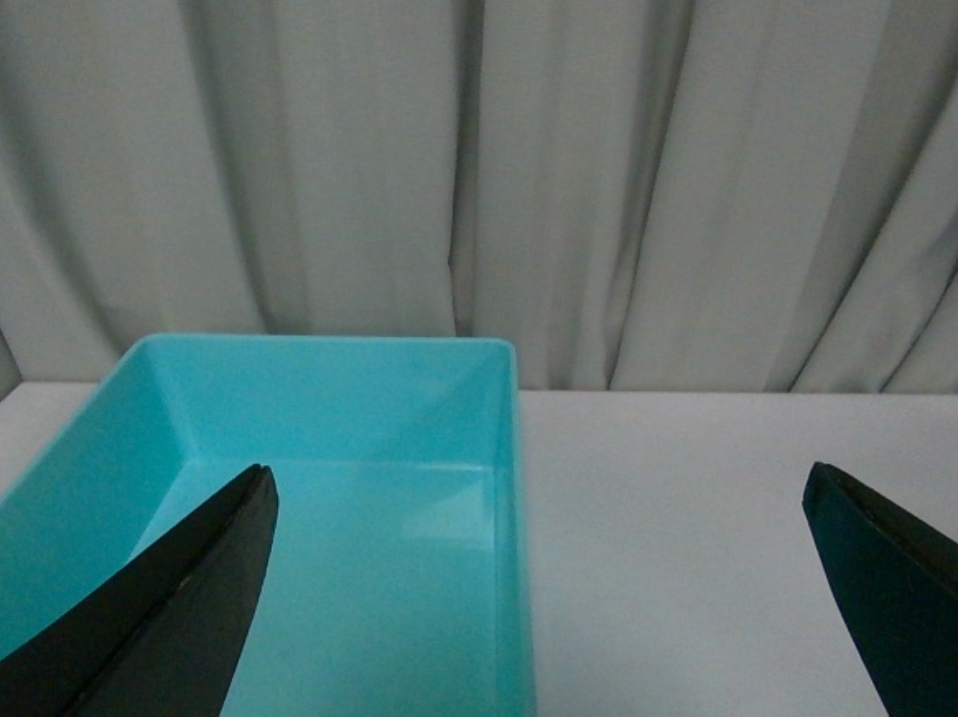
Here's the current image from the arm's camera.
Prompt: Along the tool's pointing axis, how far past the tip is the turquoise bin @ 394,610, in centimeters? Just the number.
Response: 16.3

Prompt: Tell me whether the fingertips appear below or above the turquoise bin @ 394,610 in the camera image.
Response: Above

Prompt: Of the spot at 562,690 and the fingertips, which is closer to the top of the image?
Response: The fingertips

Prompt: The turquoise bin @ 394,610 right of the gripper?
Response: No

